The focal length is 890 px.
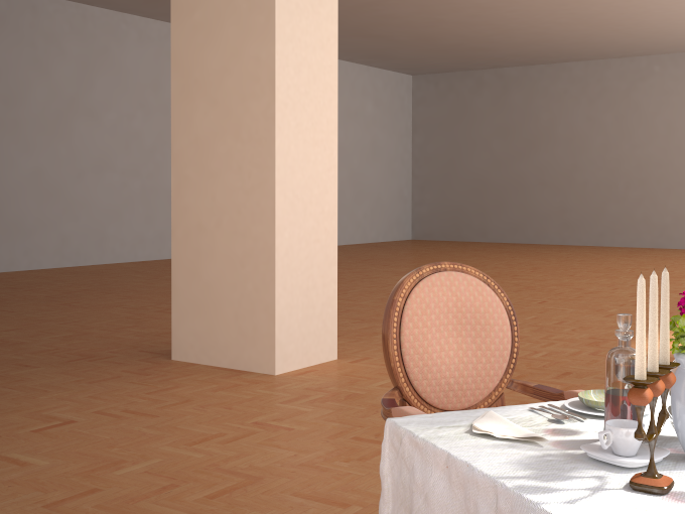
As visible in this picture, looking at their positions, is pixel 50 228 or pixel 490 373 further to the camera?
pixel 50 228

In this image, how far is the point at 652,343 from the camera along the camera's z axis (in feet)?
4.30

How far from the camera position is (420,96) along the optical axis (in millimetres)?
21489

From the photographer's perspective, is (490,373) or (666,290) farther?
(490,373)

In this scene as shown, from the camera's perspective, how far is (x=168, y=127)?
49.5 feet

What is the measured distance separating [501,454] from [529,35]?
15.5m

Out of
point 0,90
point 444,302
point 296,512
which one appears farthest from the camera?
point 0,90

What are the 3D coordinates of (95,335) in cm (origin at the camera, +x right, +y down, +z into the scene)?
(-194, 61, 706)

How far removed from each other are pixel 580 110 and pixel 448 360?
18.0 meters

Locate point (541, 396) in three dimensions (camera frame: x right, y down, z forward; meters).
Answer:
(0.52, 0.36, 2.34)

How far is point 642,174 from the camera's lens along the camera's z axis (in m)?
18.6

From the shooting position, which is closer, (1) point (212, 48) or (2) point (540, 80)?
(1) point (212, 48)

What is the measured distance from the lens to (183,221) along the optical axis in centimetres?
589

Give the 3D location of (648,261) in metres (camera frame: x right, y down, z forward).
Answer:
(5.09, 0.07, 14.84)

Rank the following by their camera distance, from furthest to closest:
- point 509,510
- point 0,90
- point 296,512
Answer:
point 0,90 → point 296,512 → point 509,510

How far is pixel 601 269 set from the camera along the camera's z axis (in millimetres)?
13232

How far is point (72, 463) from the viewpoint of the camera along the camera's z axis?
3.73 m

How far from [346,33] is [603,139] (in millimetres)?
6489

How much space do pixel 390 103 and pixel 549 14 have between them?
7.01 m

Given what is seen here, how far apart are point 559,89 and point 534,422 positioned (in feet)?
61.5

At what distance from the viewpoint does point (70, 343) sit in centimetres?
668

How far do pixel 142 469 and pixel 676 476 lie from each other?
8.76 feet

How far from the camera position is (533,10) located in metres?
13.9
